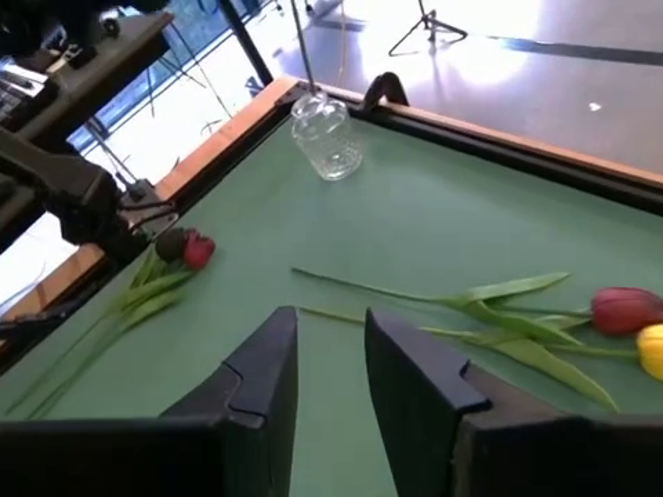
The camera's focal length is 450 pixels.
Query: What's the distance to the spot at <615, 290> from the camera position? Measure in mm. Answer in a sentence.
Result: The estimated depth of the spot at <615, 290> from the camera is 335 millimetres.
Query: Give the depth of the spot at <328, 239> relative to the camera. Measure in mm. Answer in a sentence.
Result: Measured from the camera, the spot at <328, 239> is 521 millimetres away.
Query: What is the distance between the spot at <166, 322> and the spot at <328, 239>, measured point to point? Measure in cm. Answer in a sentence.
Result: The spot at <328, 239> lies at a distance from the spot at <166, 322> of about 22.4 centimetres.
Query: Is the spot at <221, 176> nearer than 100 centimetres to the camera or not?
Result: Yes
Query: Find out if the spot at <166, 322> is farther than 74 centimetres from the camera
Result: No
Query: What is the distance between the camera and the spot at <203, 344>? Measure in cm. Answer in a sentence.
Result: Looking through the camera, the spot at <203, 344> is about 49.2 centimetres away.
